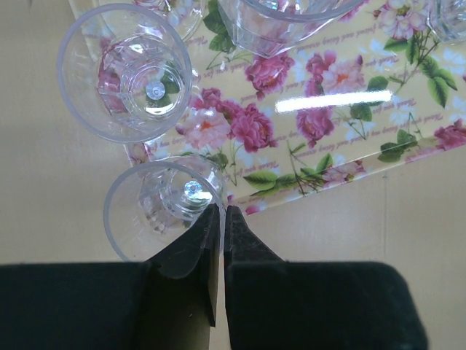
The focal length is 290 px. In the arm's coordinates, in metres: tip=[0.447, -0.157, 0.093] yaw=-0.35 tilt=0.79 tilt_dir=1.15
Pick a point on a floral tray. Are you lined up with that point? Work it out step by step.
Floral tray: at (328, 146)
Going straight down, the gripper lands at: (221, 191)
Offset right in the picture ≈ 0.083 m
Offset up in the picture ≈ 0.033 m
Picture right, in the arm's axes = (cos(yaw), sin(yaw)) = (cos(-0.35), sin(-0.35)) = (0.939, -0.343)
Picture up, in the arm's axes = (-sin(yaw), cos(yaw)) = (0.343, 0.939)
Move = offset right * picture right + offset up * picture up = 0.083 * (0.939, -0.343) + 0.033 * (0.343, 0.939) = (0.089, 0.003) m
Target = tip + move = (0.447, -0.157) + (0.089, 0.003) = (0.536, -0.154) m
Length of the move = sqrt(0.089^2 + 0.003^2) = 0.089 m
Lined up (within 0.02 m)? 0.089 >= 0.02, so no
